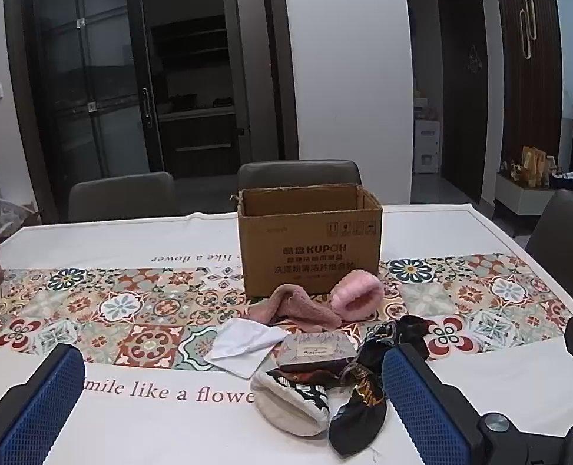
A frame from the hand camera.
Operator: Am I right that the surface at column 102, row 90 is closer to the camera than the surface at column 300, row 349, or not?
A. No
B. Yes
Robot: A. No
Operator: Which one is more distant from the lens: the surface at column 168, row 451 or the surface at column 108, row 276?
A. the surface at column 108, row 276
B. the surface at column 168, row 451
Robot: A. the surface at column 108, row 276
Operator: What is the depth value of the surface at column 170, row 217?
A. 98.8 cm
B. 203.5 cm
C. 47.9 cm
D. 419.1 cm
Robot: A. 98.8 cm
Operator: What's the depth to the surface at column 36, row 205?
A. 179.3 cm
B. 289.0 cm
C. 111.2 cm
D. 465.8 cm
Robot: A. 179.3 cm
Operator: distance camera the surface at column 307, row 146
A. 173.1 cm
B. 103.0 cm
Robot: A. 173.1 cm
